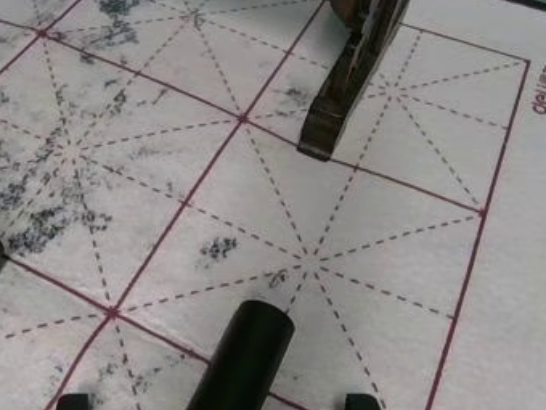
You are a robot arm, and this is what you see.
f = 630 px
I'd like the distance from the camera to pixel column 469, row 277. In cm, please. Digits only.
22.6

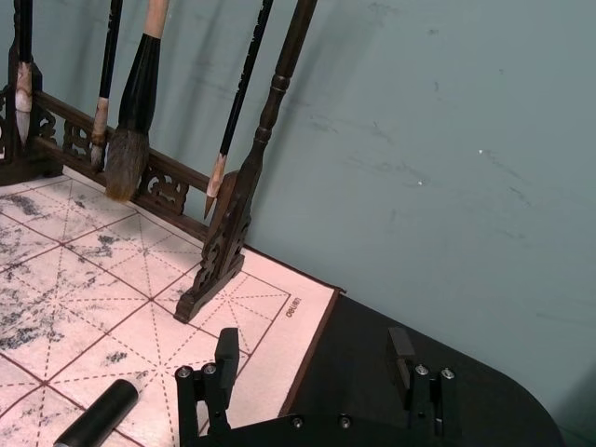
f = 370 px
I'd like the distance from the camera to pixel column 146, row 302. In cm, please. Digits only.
30.9

